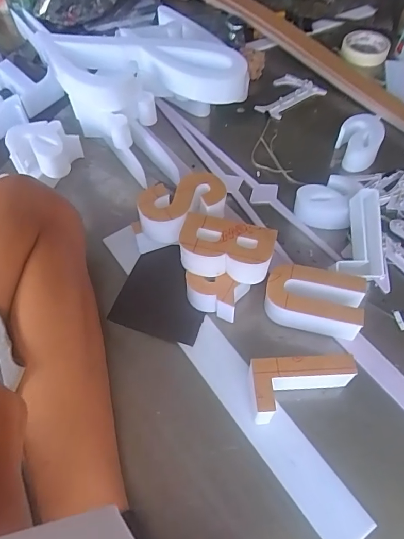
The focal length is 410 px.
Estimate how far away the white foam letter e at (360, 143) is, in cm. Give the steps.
Endpoints: (360, 113), (360, 172)
Actual span ≈ 9.2 cm
Span in the image = 172 - 113 = 59 px
Depth = focal length × actual span / span in the image = 410 × 9.2 / 59 = 63.9 cm
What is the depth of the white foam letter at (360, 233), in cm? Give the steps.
Endpoints: (375, 189), (355, 275)
Actual span ≈ 11.0 cm
Span in the image = √((375 - 355)² + (275 - 189)²) = 88 px
Depth = focal length × actual span / span in the image = 410 × 11.0 / 88 = 51.2 cm
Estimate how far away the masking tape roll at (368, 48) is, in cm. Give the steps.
Endpoints: (340, 48), (390, 48)
Actual span ≈ 9.8 cm
Span in the image = 390 - 340 = 50 px
Depth = focal length × actual span / span in the image = 410 × 9.8 / 50 = 80.4 cm
